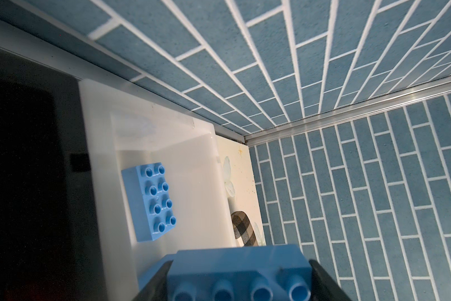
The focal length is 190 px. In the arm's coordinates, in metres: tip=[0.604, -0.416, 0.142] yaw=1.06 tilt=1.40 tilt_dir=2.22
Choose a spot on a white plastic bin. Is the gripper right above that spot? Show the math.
White plastic bin: pixel (117, 116)
Going straight down, the gripper lands at: (240, 262)
Gap right in the image: about -0.062 m
Gap up in the image: about 0.057 m
Image right, in the arm's axes = (cos(yaw), sin(yaw)) = (cos(1.06), sin(1.06)) = (0.489, 0.872)
Image up, in the arm's axes = (-sin(yaw), cos(yaw)) = (-0.872, 0.489)
Move = gap right * image right + gap up * image up = -0.062 * (0.489, 0.872) + 0.057 * (-0.872, 0.489) = (-0.080, -0.026) m
Target = tip + move = (0.604, -0.416) + (-0.080, -0.026) = (0.524, -0.442) m
Length of the move = sqrt((-0.080)^2 + (-0.026)^2) = 0.084 m
Lined up (within 0.02 m)? 0.084 >= 0.02, so no
